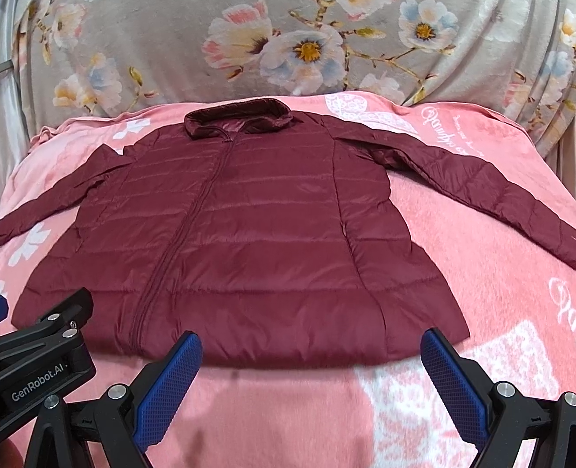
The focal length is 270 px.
Operator: Based on this photo, what's the distance between point column 530, row 364 and point column 452, row 384 (m)? Number only.
Robot: 0.195
Operator: From the camera's point of view, which is nearer: point column 338, row 155 or point column 260, row 389?
Robot: point column 260, row 389
Operator: I want to know how far point column 530, row 364 is from the camera. Answer in m. Number only.
Robot: 0.152
